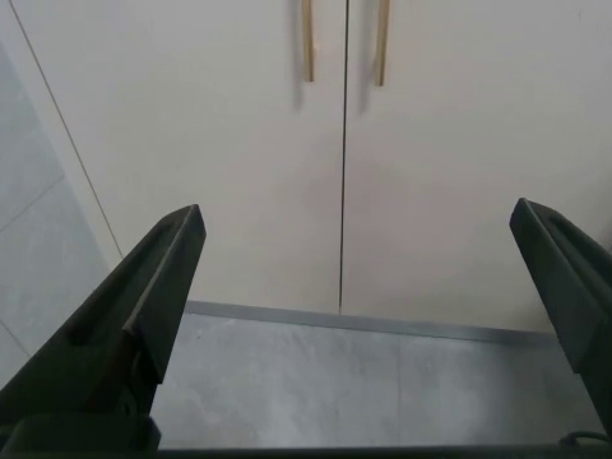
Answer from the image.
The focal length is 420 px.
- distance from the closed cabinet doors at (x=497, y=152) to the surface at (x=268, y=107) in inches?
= 11.5
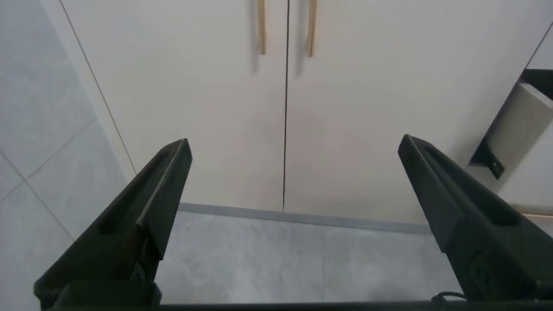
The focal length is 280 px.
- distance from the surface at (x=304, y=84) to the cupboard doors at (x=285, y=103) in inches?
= 2.1
